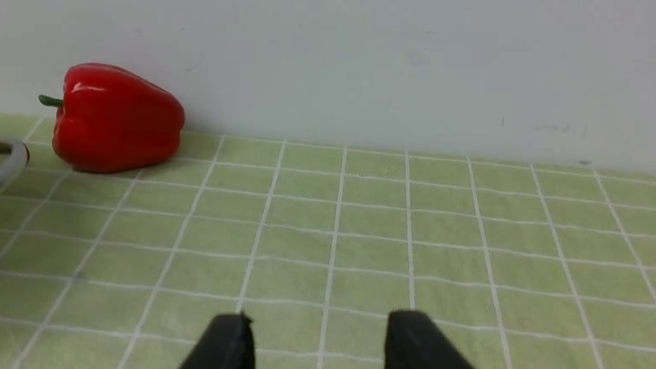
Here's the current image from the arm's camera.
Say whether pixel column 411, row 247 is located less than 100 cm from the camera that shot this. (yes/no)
yes
